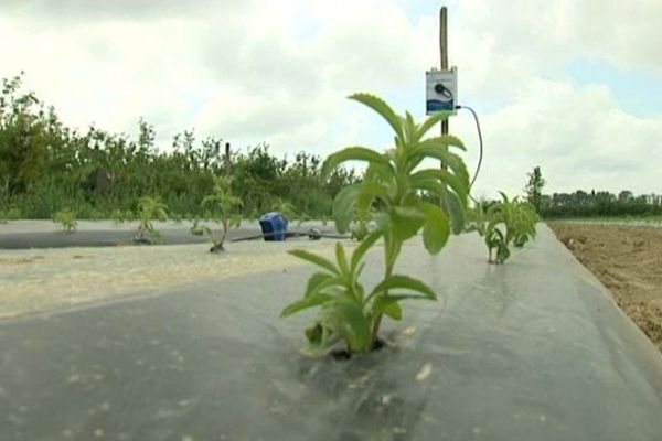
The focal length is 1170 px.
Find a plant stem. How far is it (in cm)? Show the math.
Location: (385, 293)
Edge pixels: (372, 350), (385, 236)
Size in pixels = sqrt((385 - 372)^2 + (350 - 236)^2) = 115 px
Real size ≈ 10.7 cm
Depth = focal length * real size / size in pixels = 1170 * 10.7 / 115 = 108.9 cm
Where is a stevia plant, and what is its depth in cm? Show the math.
Location: (390, 228)
Edge pixels: (326, 350), (436, 114)
Size in pixels = sqrt((436 - 326)^2 + (350 - 114)^2) = 260 px
Real size ≈ 24.0 cm
Depth = focal length * real size / size in pixels = 1170 * 24.0 / 260 = 108.0 cm
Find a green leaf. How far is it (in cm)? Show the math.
Location: (351, 157)
Edge pixels: (322, 164), (383, 154)
Size in pixels = sqrt((383 - 322)^2 + (164 - 154)^2) = 62 px
Real size ≈ 5.6 cm
Depth = focal length * real size / size in pixels = 1170 * 5.6 / 62 = 105.7 cm
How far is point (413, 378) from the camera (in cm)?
105.1
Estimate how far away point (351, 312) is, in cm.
105.8
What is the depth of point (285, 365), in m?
1.076
